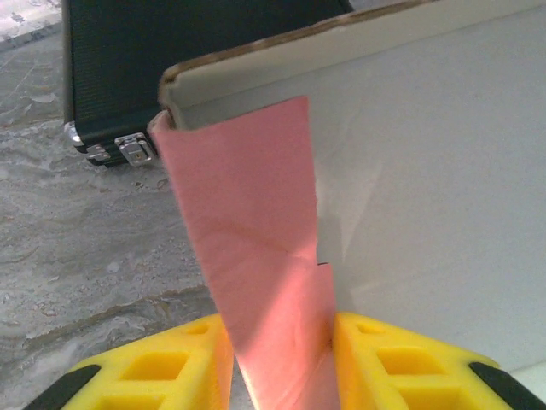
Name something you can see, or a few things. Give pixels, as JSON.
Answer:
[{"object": "pale inner wall", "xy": [426, 171]}]

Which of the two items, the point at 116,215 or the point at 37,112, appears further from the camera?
the point at 37,112

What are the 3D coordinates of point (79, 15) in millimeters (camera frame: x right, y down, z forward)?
(-206, -198, 345)

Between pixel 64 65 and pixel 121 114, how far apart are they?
93mm

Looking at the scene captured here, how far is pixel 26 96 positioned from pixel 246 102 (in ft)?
1.431

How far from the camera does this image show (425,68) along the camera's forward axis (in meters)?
0.089

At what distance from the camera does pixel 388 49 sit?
84mm

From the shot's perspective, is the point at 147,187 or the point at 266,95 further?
the point at 147,187

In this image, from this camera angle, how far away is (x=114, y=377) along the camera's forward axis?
0.060 metres

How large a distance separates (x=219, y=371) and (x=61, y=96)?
427 mm

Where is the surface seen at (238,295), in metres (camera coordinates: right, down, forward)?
(-0.009, 0.020, 0.075)

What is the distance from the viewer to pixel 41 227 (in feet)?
1.051

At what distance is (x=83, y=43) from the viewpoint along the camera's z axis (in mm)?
329

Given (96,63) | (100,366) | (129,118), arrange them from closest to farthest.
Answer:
(100,366) < (129,118) < (96,63)

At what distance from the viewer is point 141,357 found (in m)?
0.069

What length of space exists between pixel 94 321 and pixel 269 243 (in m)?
0.273

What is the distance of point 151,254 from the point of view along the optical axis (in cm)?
30.6

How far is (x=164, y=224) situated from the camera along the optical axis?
1.041 feet
